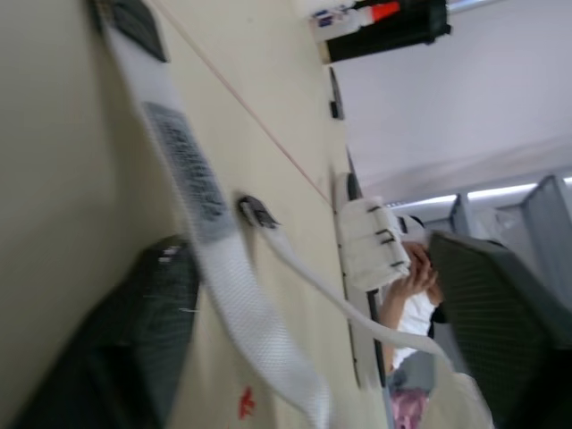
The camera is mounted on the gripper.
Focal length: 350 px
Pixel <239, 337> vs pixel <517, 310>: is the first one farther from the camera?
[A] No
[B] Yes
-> [B]
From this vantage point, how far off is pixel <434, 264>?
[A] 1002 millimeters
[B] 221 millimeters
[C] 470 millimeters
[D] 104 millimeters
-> [D]
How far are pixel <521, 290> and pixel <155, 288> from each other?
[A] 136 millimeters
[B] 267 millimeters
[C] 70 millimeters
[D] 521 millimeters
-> [C]
